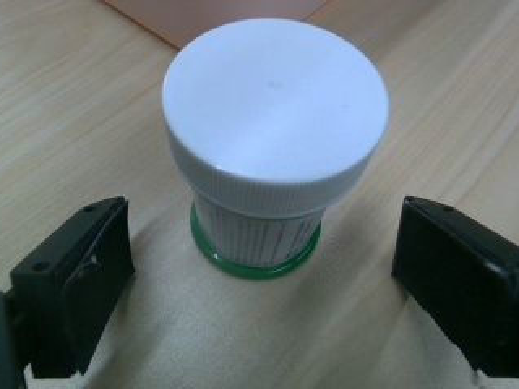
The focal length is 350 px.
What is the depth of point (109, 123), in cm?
12.8
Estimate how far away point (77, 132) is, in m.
0.126
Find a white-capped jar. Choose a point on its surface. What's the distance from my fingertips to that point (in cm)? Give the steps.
Where the fingertips would meet: pixel (258, 218), depth ≈ 11.4 cm
White-capped jar: pixel (274, 136), depth ≈ 5.7 cm
Forward = object depth - fingertip depth = 5.7 - 11.4 = -5.7 cm
Right of the fingertips ≈ -0.2 cm
Down from the fingertips ≈ -1.7 cm
Distance = sqrt(forward^2 + right^2 + down^2) = sqrt((-5.7)^2 + (-0.2)^2 + (-1.7)^2) = 6.0 cm
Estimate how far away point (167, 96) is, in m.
0.062
